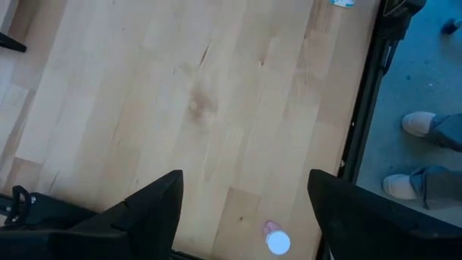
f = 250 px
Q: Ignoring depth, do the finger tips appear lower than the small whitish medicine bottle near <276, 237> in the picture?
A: no
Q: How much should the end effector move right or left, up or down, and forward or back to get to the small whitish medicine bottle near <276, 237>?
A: right 5.7 centimeters / down 15.6 centimeters / forward 14.2 centimeters
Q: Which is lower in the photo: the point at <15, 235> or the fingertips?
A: the point at <15, 235>
